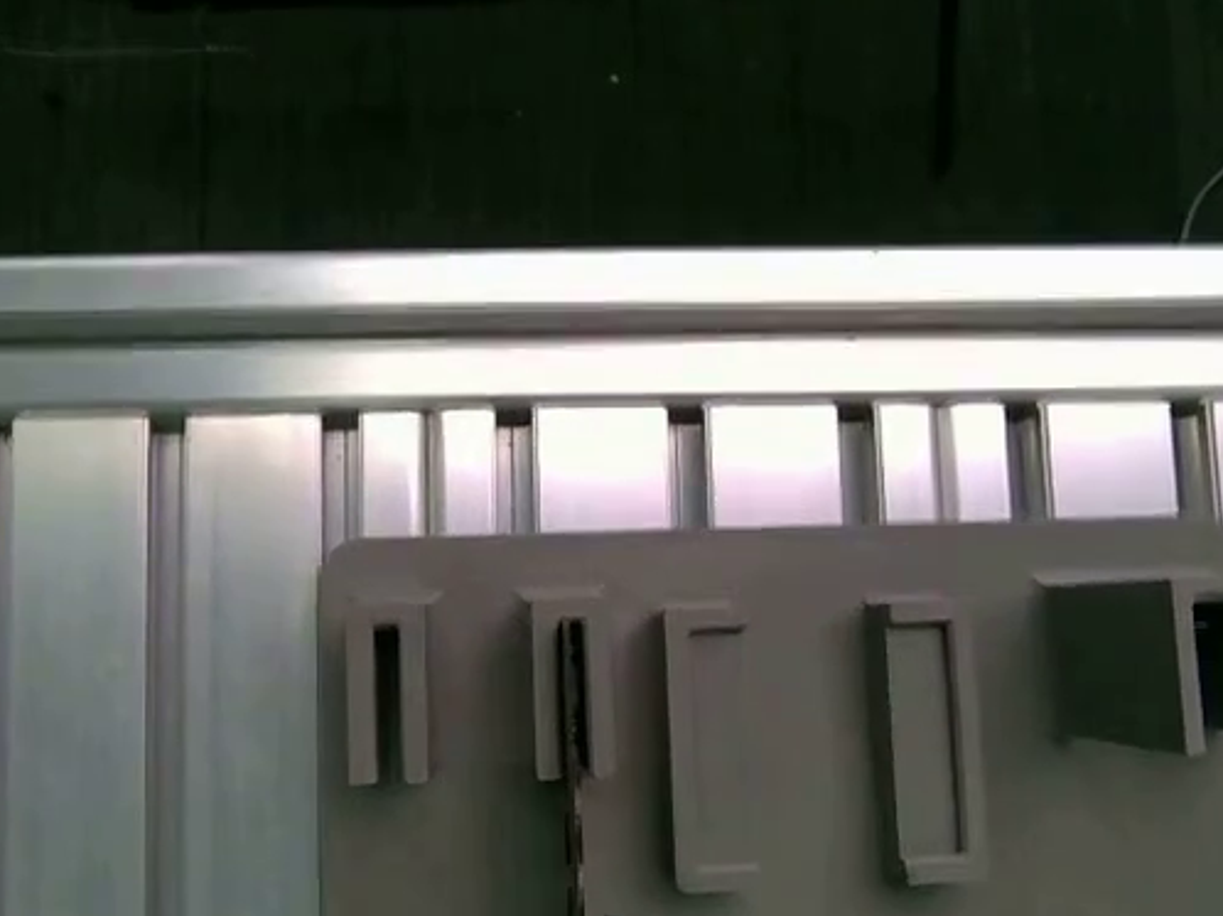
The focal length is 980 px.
What's the length of the vector from the grey holder plate at column 875, row 850 to the grey holder block at column 924, row 723? No need to be exact. Say it as you would aloud.

Thirty-one millimetres

I need the width of the grey holder block at column 924, row 723. No need to be exact. Say it as you would aloud.

Twenty millimetres

Next: overall length of the grey holder block at column 924, row 723. No need to be exact. Say it as you would aloud.

Fifty-eight millimetres

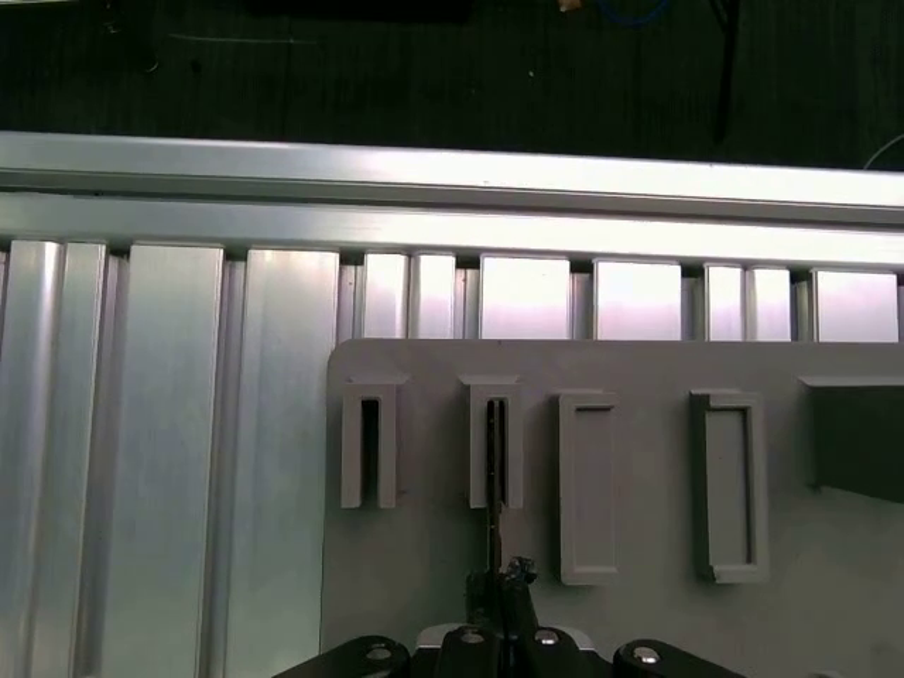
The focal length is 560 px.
What's the length of the vector from the grey holder block at column 726, row 417 to the grey holder plate at column 675, row 523? No need to be exact. Say it as you would aloud.

Thirty-eight millimetres

